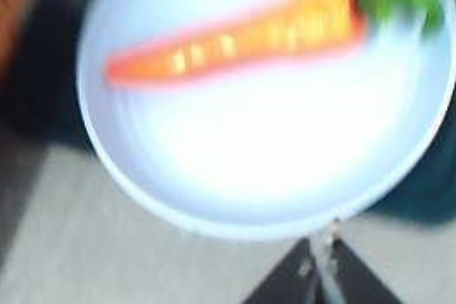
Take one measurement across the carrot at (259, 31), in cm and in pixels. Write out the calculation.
Real span ≈ 13.5 cm
Edges: (106, 70), (356, 7)
Span in the image = sqrt((356 - 106)^2 + (70 - 7)^2) = 258 px
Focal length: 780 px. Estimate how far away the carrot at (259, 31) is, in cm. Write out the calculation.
Distance from the camera = focal length * real span / span in the image = 780 * 13.5 / 258 = 40.8 cm
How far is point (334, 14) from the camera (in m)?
0.392
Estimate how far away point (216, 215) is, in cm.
37.7
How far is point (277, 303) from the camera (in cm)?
10.3
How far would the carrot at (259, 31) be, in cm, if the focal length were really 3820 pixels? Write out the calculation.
Distance from the camera = focal length * real span / span in the image = 3820 * 13.5 / 258 = 199.9 cm
